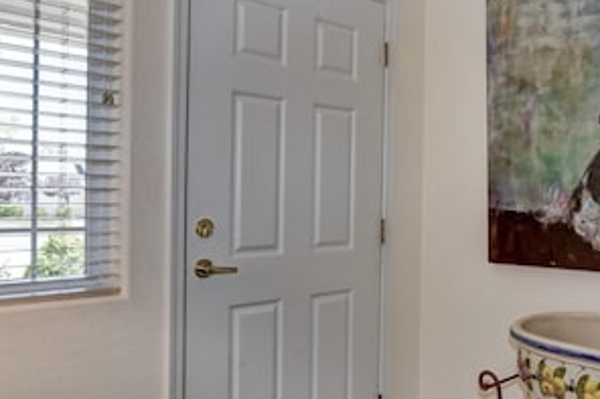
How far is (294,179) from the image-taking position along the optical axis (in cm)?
236

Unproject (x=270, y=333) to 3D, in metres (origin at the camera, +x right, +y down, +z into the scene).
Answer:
(-0.09, 0.50, 2.31)

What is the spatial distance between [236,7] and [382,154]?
0.89 metres

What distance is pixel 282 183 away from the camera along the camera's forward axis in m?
2.33

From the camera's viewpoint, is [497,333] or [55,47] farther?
[497,333]

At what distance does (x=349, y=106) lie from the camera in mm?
2499

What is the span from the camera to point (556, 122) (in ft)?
7.11

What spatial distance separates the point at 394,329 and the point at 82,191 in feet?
4.72

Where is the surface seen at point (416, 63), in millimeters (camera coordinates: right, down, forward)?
(562, -647, 2726)

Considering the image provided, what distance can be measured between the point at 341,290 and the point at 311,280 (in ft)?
0.55

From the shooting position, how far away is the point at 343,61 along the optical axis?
97.4 inches

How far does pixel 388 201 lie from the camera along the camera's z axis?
8.66 ft

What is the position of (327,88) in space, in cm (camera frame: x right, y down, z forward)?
(13, -46, 243)

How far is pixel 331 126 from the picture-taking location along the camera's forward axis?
2453 millimetres

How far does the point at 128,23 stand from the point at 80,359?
3.35 ft

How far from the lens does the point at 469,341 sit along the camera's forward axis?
8.41ft

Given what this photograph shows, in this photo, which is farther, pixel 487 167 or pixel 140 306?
pixel 487 167

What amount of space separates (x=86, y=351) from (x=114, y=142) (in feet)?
2.05

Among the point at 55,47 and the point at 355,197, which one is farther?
the point at 355,197

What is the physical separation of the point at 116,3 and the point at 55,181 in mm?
571

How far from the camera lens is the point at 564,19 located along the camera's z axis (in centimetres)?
214
